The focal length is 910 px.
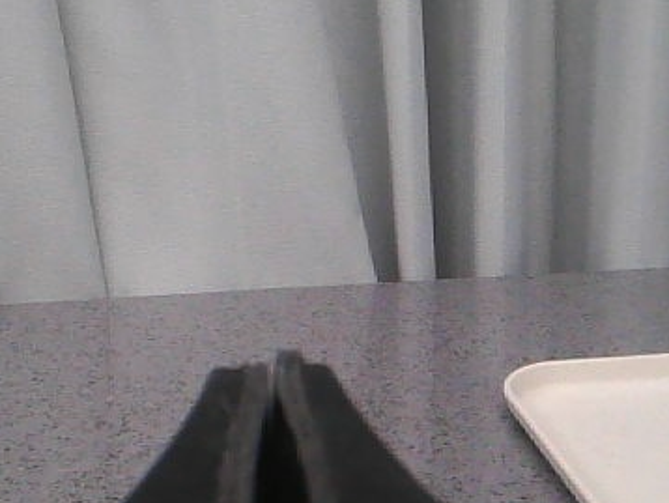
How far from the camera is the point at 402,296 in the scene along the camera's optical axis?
621 millimetres

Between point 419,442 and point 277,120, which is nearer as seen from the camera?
point 419,442

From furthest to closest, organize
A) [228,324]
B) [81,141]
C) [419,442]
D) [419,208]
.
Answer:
[419,208], [81,141], [228,324], [419,442]

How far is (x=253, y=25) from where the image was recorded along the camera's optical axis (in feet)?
1.987

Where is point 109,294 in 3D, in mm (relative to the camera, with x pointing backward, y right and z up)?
(-642, -160, -31)

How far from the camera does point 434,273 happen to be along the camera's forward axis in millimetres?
687

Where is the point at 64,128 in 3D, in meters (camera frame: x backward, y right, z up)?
(-0.606, -0.182, 0.083)

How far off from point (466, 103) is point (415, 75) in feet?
0.166

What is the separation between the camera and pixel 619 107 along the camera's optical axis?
0.658 metres

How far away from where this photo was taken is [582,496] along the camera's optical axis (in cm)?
34.6

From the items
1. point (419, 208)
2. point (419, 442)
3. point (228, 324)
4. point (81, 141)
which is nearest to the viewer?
point (419, 442)

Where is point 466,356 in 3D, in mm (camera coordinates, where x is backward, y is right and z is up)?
(-512, 72, -57)

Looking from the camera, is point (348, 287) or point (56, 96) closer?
point (56, 96)

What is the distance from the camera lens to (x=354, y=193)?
64.8 cm

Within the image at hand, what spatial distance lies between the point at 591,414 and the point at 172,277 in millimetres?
320

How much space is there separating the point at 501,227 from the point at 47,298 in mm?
327

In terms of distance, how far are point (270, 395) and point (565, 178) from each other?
23.94 inches

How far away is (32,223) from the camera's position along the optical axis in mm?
618

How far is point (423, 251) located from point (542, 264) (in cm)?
10.0

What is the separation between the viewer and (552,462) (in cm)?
37.3

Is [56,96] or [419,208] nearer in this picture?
[56,96]

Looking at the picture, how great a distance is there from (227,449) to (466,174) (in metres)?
0.596

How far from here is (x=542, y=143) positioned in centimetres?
68.1
